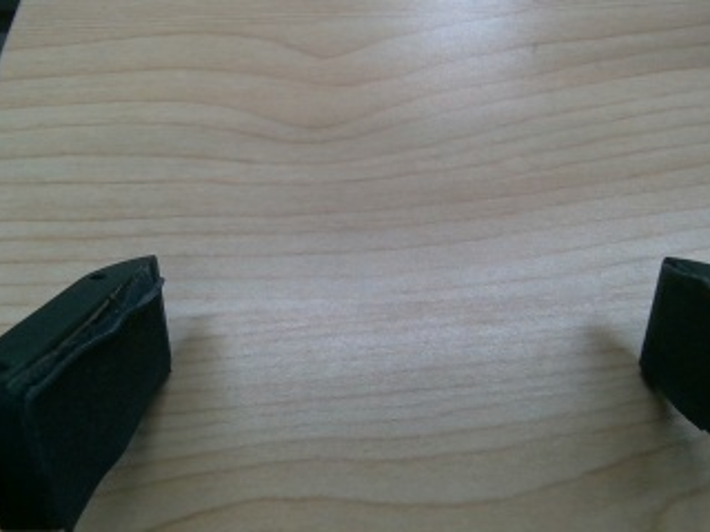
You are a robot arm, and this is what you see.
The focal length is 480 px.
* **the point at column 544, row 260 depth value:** 10.6 centimetres
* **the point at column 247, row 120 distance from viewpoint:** 12.3 centimetres
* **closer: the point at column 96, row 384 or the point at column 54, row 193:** the point at column 96, row 384
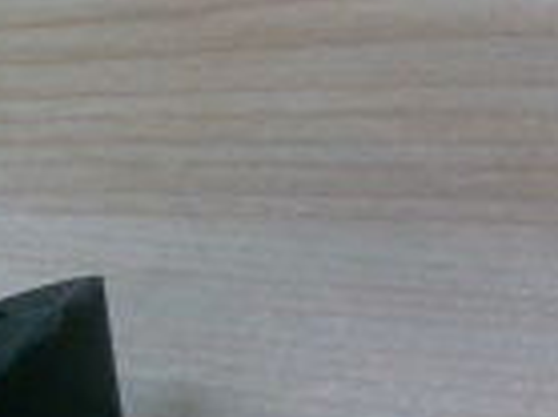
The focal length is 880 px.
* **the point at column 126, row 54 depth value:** 13.0 centimetres
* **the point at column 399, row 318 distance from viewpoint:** 10.2 centimetres
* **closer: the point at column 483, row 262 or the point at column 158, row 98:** the point at column 483, row 262
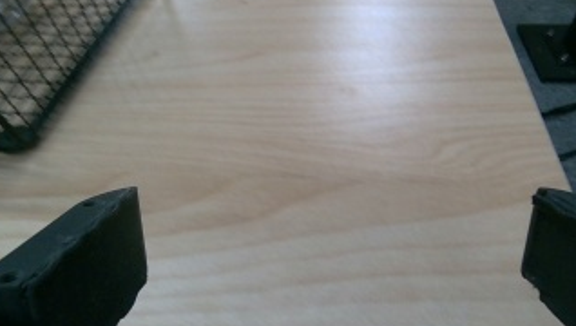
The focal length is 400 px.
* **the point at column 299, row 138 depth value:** 19.4 centimetres
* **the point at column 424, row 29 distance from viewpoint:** 24.4 centimetres
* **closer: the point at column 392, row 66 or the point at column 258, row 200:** the point at column 258, row 200
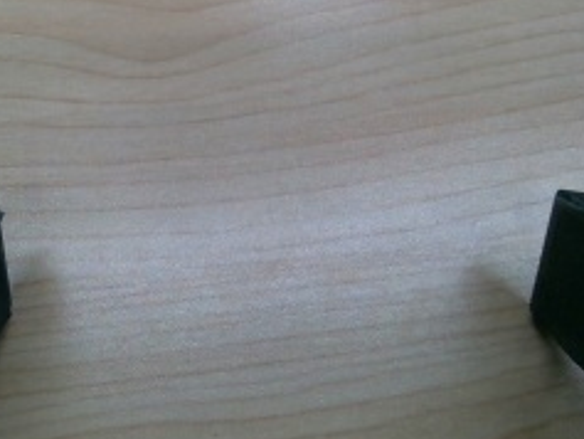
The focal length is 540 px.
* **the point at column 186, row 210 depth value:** 10.2 centimetres
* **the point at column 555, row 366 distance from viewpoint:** 10.1 centimetres
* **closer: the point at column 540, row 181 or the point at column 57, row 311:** the point at column 57, row 311
